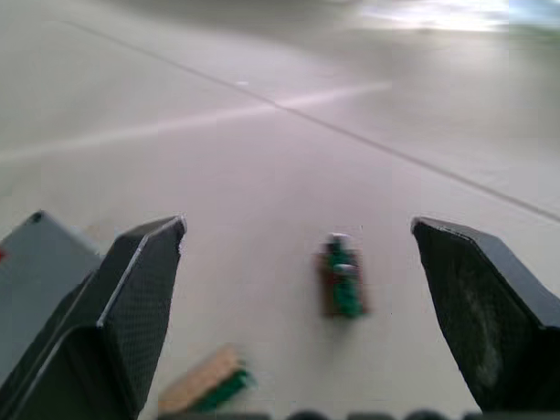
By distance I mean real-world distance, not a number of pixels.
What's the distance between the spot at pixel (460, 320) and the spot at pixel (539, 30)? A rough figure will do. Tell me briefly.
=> About 349mm, straight-line.
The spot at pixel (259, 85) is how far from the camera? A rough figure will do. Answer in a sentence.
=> The spot at pixel (259, 85) sits about 327mm away.
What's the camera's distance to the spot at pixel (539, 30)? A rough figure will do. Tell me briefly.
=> 311mm, roughly.
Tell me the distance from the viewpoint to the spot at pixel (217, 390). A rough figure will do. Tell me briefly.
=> 179mm from the camera.
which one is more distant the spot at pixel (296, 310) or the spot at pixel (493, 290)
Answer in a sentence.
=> The spot at pixel (296, 310) is further.
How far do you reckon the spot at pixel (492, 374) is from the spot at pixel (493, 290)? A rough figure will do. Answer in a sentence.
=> That's roughly 16mm.
